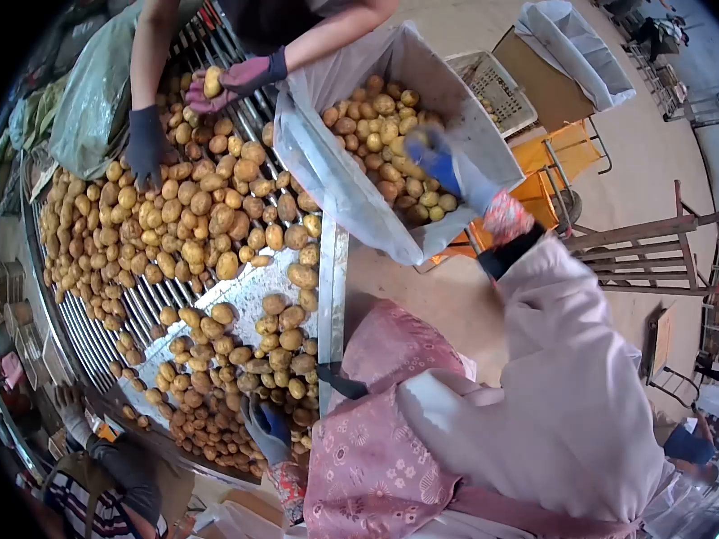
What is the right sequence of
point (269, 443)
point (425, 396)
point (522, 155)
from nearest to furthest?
point (425, 396)
point (269, 443)
point (522, 155)

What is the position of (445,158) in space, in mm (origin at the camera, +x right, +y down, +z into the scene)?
(121, -163, 364)

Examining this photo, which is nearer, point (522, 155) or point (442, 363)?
point (442, 363)

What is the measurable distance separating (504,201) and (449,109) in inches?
12.24

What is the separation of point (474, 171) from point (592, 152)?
3.044ft

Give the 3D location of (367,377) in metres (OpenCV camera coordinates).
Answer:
(0.012, 0.174, 0.425)

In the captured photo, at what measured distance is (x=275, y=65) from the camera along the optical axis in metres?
0.34

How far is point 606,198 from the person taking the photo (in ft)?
4.58

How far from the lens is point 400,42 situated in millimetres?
432

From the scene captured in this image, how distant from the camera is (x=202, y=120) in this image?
18.40 inches

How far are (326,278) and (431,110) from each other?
1.488 ft

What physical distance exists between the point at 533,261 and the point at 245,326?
0.54 metres

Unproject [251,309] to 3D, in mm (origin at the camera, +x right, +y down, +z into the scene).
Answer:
(-226, 79, 540)

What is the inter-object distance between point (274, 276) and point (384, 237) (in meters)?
0.23

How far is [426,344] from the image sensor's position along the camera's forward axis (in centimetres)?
47.0

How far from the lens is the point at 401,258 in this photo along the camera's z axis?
0.49m

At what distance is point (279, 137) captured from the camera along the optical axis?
45.9 centimetres

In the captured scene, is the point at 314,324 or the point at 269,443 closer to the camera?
the point at 269,443

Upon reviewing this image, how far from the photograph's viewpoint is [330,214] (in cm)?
48.5

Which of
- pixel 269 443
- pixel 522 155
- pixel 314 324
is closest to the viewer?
pixel 269 443

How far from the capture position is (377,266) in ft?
4.34

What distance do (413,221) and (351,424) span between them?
1.625ft
